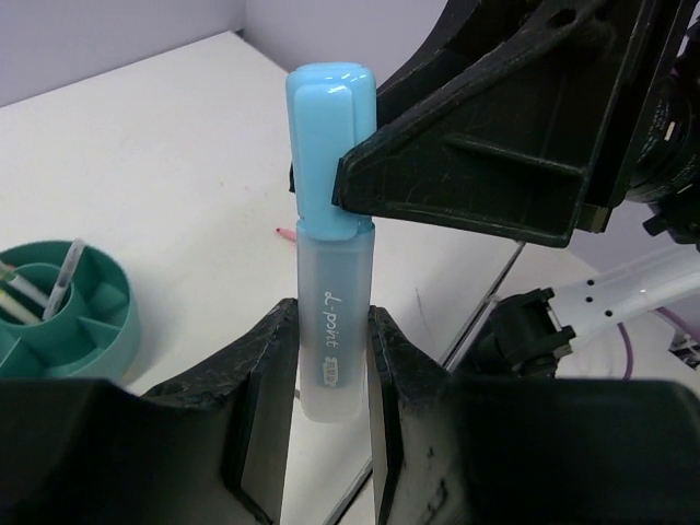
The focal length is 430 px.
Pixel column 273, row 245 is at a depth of 59.5 centimetres.
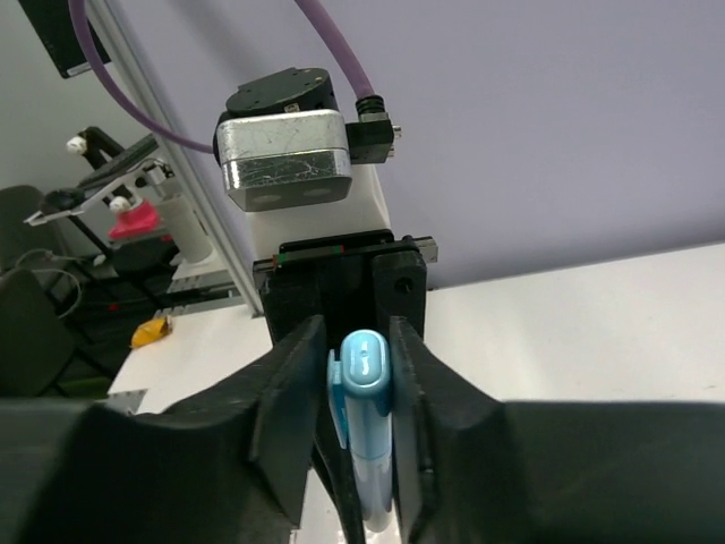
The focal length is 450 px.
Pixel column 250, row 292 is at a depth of 95.6 centimetres.
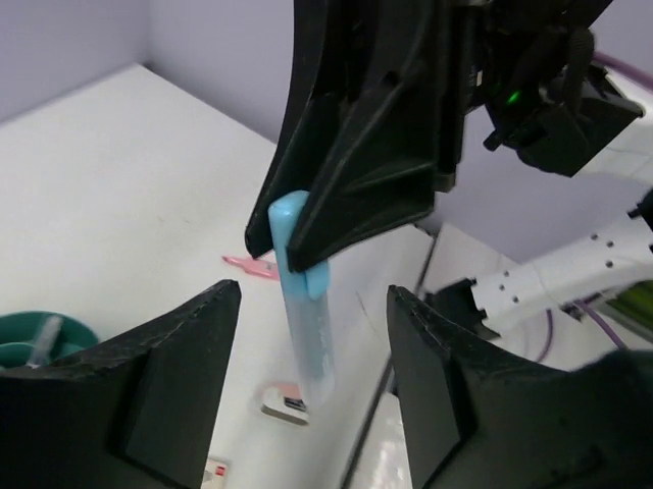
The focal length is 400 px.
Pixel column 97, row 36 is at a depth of 69.1 centimetres.
